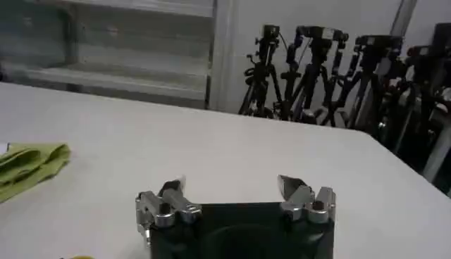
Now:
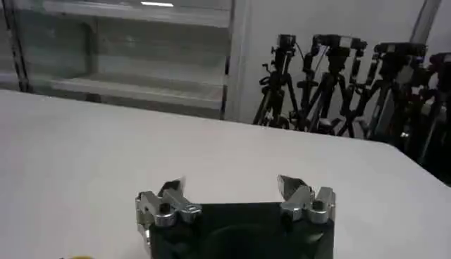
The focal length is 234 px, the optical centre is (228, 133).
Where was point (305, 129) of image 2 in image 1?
[289, 119]
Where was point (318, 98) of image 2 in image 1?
[301, 90]
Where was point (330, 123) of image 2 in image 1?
[313, 114]
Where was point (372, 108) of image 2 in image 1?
[352, 99]
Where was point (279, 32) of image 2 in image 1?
[263, 23]
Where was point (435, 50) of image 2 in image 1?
[412, 43]
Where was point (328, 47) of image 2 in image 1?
[311, 39]
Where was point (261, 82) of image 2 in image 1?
[246, 73]
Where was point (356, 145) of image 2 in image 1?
[333, 134]
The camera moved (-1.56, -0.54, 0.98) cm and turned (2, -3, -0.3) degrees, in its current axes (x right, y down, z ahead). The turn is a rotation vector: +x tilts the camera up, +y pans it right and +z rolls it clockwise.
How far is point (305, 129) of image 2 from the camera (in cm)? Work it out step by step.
In image 1: (289, 119)
Lens distortion: small
Corrected for the turn = (289, 119) rotated by (-2, 3, 0.3) degrees = (302, 127)
Shift in x = 302 - 305 = -3 px, too small to triangulate
Depth by eye ~ 123.0 cm
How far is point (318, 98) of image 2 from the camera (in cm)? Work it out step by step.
In image 1: (301, 90)
Lens distortion: small
Corrected for the turn = (301, 90) rotated by (-2, 3, 0.3) degrees = (314, 98)
Shift in x = 314 - 318 = -4 px, too small to triangulate
Depth by eye ~ 121.9 cm
